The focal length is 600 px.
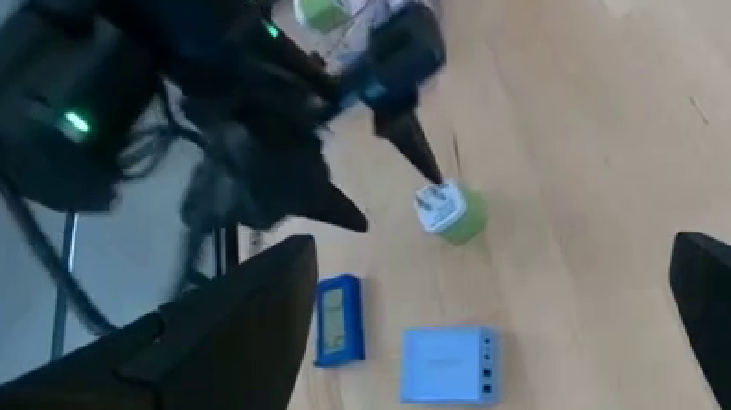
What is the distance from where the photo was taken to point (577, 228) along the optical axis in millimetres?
373

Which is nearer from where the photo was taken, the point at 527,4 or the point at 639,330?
the point at 639,330

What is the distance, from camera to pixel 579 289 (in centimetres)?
36.1

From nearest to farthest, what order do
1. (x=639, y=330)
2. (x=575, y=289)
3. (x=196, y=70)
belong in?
1. (x=196, y=70)
2. (x=639, y=330)
3. (x=575, y=289)

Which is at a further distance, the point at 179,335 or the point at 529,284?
the point at 529,284

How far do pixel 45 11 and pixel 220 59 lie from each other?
7.0cm

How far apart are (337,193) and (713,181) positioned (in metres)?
0.230

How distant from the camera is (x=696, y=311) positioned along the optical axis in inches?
3.64

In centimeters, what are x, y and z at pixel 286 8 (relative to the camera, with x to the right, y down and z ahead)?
(-8.4, -21.4, 64.9)

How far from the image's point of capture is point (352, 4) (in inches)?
19.07

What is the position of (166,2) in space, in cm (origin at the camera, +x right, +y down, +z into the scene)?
(-8.4, -8.7, 26.2)

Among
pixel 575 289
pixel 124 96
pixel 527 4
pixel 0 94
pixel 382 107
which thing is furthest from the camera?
pixel 527 4

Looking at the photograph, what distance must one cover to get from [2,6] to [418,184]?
29.3 centimetres

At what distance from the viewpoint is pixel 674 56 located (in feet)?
1.200

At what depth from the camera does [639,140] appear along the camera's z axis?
364 millimetres

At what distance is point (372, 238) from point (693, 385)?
0.815ft

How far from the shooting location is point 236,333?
0.079m

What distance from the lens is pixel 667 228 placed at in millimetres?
338

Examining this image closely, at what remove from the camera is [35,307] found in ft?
7.711

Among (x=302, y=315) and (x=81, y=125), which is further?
(x=81, y=125)

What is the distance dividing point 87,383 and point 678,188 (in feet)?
1.156

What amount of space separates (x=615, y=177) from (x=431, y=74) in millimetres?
158

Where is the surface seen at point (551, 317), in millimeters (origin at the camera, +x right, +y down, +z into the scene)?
(117, 70, 367)
